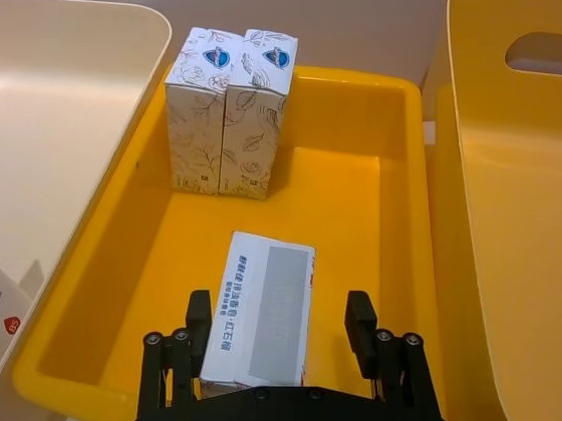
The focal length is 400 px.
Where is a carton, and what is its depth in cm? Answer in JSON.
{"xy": [264, 65], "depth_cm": 22.9}
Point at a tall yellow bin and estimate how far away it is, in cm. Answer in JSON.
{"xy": [502, 155], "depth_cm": 32.8}
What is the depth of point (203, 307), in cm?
15.6
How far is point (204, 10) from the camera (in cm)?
31.6
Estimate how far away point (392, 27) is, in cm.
29.7
